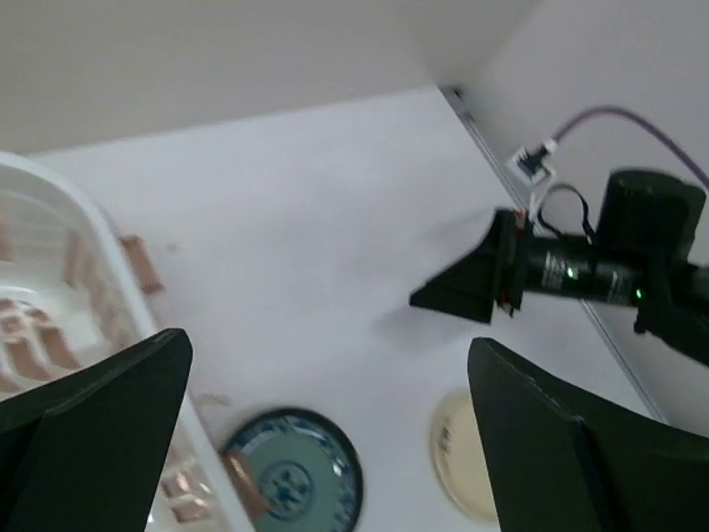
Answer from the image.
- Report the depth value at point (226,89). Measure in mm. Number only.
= 591
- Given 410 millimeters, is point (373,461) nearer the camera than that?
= no
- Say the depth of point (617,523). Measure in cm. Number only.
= 6.8
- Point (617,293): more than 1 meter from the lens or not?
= no
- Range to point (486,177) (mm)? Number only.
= 817
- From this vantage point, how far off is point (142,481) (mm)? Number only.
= 117
